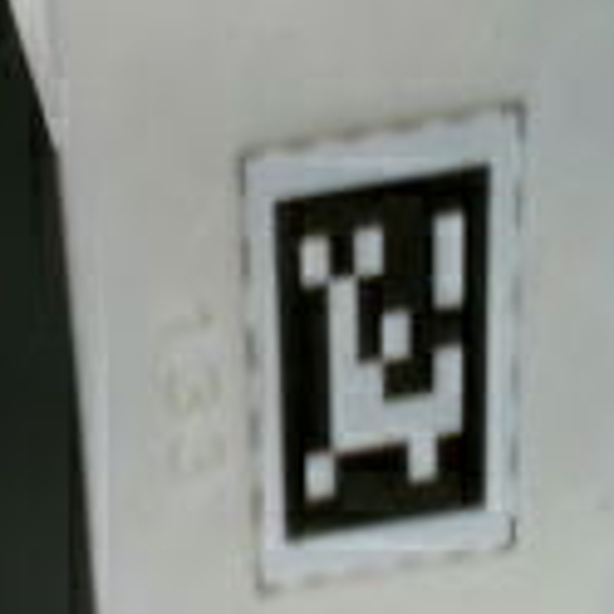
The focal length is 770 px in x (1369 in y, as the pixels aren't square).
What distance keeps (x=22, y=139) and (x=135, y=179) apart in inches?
6.60

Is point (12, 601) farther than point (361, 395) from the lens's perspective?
Yes

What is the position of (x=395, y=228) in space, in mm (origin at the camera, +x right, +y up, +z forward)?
(8, 4, 74)

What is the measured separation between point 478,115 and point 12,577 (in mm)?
222

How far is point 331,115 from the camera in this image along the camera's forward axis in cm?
7.1

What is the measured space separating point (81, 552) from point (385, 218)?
20.4cm

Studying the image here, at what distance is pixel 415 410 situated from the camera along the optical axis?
0.077 meters

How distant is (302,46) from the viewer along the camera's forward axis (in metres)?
0.070

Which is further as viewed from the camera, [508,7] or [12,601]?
[12,601]

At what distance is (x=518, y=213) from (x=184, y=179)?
0.102ft

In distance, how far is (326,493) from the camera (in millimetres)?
78

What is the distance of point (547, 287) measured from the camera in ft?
0.250

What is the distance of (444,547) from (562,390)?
14mm

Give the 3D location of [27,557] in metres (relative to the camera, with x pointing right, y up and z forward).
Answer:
(-0.093, -0.047, 0.252)

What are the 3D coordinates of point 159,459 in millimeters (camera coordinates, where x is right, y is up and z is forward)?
(-14, -8, 75)

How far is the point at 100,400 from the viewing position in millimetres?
74

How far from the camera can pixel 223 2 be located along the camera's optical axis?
0.223 ft

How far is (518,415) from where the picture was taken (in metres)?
0.078

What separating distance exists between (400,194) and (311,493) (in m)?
0.019

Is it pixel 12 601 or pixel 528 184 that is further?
pixel 12 601

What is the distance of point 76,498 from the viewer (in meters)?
0.250
